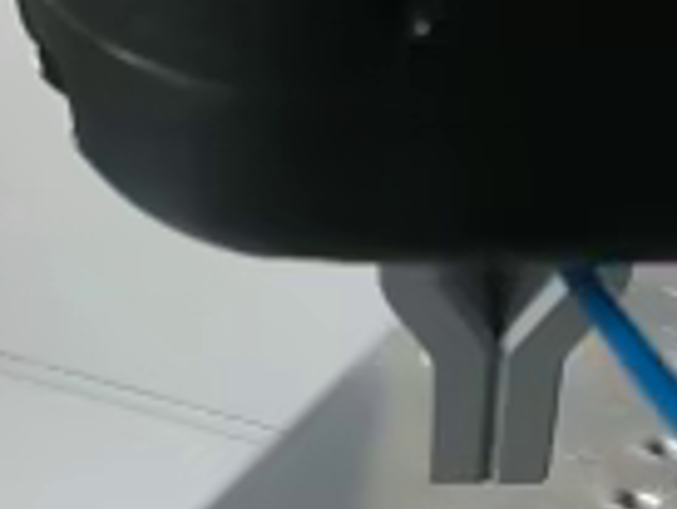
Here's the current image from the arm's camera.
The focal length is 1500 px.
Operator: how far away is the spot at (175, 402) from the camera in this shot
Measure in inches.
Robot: ~62.0 in.
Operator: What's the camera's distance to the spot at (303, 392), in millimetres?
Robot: ~1493 mm.
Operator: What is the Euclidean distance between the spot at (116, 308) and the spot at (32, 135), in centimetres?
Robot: ~19.4 cm.
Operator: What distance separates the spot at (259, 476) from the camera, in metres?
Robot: ~0.249 m.
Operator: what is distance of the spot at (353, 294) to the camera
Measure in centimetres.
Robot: ~142.3 cm.
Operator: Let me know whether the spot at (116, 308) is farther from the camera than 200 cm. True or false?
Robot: False.
